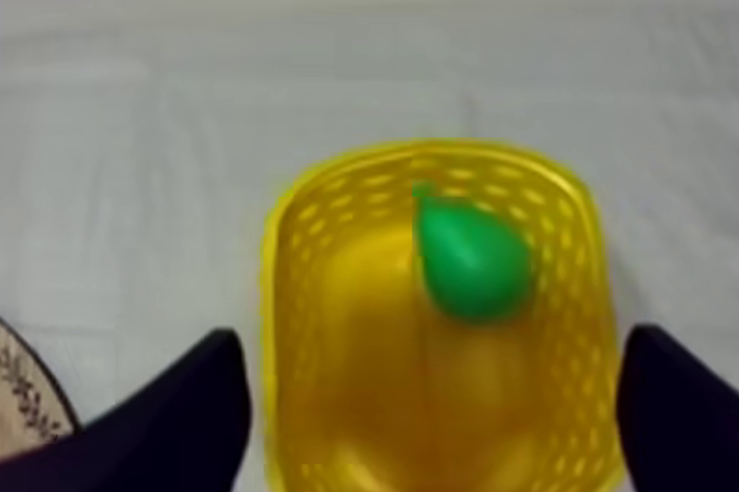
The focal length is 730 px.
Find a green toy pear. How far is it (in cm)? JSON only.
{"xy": [474, 251], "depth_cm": 40.8}
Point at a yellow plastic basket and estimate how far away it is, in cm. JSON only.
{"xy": [444, 435], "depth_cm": 42.7}
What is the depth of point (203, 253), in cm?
46.9
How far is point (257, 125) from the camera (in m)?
0.506
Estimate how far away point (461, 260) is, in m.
0.408
